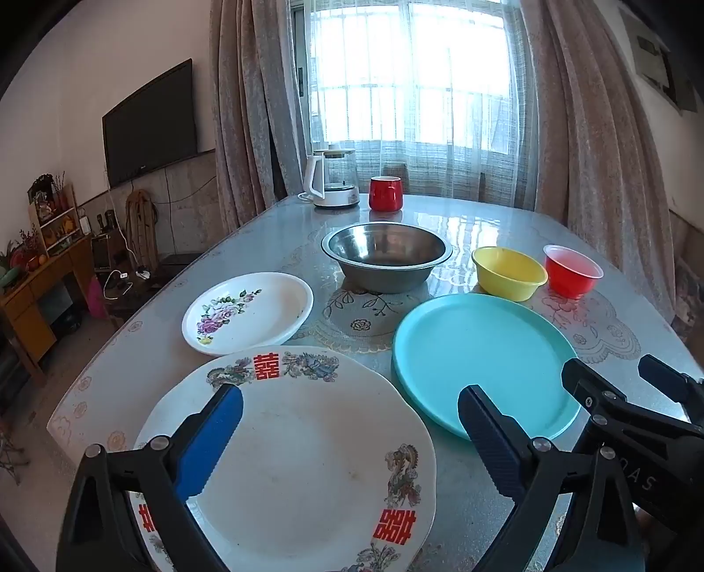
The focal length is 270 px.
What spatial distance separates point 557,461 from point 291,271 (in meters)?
0.394

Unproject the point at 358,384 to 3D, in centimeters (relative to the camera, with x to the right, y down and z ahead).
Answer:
(0.6, 5.3, 18.0)

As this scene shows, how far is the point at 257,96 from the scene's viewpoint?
0.797 metres

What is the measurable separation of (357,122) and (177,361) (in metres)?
1.144

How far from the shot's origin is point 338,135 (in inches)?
39.76

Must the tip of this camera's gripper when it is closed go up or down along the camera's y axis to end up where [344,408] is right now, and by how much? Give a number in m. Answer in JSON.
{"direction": "down", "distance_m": 0.035}

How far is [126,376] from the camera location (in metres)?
0.221

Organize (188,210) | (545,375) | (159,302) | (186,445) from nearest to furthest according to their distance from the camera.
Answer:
(186,445) → (545,375) → (159,302) → (188,210)

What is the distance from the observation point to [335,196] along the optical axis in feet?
2.202

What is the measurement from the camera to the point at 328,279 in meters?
0.374

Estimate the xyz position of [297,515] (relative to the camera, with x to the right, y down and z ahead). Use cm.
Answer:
(-3.2, 12.6, 12.5)

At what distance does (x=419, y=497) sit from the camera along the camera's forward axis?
10.9cm

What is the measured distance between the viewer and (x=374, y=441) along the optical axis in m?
0.154

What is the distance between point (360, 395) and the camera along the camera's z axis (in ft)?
0.575

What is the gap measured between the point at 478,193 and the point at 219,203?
1259mm

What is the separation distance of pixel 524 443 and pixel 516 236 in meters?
0.615

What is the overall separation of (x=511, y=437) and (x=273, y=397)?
0.551 feet

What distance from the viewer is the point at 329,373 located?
7.49 inches

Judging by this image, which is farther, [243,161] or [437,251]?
[243,161]

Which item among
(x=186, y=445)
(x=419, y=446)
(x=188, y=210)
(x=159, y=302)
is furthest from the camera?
(x=188, y=210)

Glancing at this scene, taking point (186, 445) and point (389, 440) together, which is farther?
point (389, 440)

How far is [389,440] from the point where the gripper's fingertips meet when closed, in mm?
54

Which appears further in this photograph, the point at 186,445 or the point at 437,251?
the point at 437,251

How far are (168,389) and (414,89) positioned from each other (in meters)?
1.260

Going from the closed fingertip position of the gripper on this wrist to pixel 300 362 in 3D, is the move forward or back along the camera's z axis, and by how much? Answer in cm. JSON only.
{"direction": "forward", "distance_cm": 6.7}

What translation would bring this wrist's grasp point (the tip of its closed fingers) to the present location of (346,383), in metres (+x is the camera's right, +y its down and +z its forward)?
(-0.002, 0.019, 0.052)

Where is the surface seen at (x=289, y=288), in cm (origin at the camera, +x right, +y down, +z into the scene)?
(-7.4, -2.3, 32.2)
